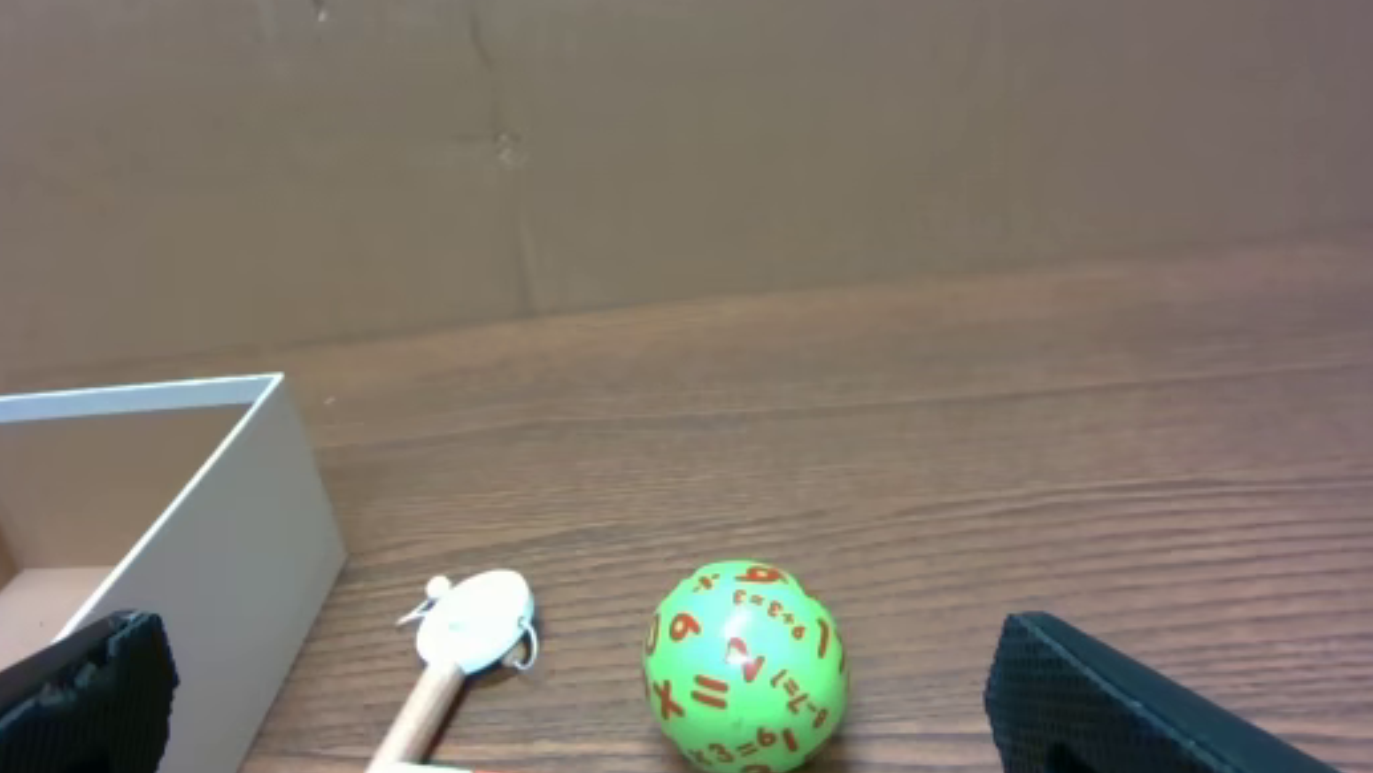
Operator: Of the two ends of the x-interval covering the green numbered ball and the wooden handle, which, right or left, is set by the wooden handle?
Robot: left
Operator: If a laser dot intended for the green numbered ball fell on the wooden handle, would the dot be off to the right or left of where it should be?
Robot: left
